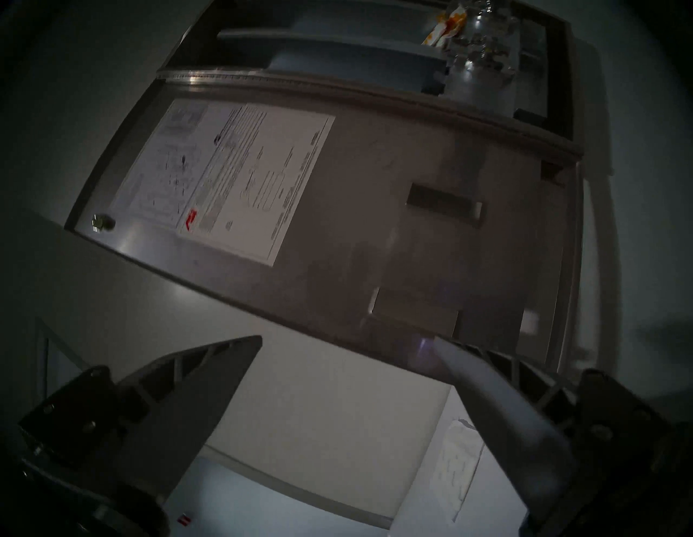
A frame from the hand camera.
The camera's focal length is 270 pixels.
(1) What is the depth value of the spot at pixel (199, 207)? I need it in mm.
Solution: 306
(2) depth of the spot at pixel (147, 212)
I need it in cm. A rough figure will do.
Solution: 31
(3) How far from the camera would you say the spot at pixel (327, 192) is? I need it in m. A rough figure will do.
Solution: 0.30
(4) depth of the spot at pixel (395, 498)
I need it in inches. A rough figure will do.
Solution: 21
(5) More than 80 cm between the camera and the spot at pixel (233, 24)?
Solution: Nope
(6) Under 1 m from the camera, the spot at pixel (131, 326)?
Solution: Yep
